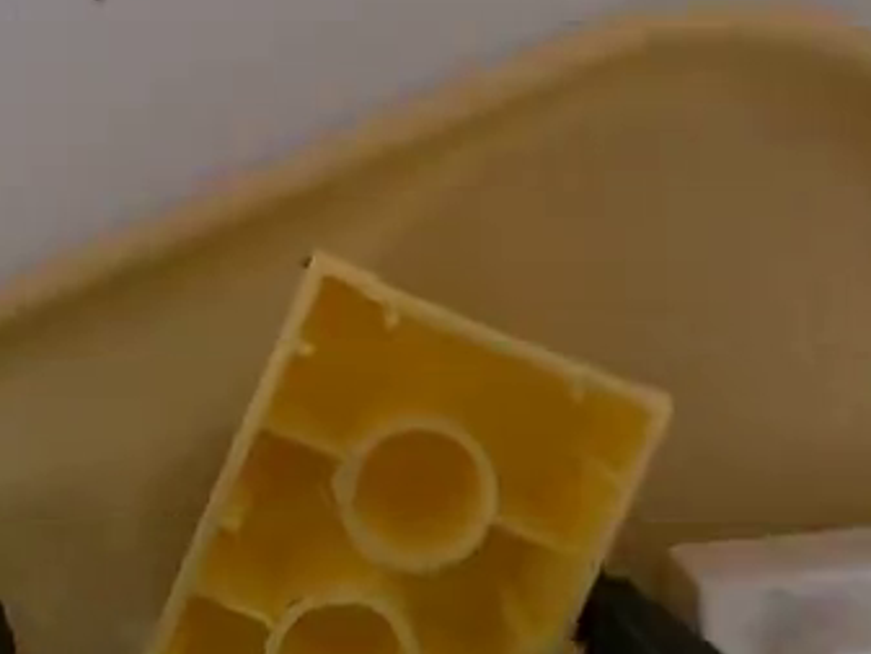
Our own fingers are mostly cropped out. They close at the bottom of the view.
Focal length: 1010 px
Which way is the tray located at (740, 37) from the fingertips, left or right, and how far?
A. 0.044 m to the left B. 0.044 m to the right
B

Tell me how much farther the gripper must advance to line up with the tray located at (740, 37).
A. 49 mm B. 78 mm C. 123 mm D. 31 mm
D

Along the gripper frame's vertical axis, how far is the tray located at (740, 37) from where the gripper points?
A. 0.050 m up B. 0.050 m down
A

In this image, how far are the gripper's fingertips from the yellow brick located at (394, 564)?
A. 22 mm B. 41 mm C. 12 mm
A

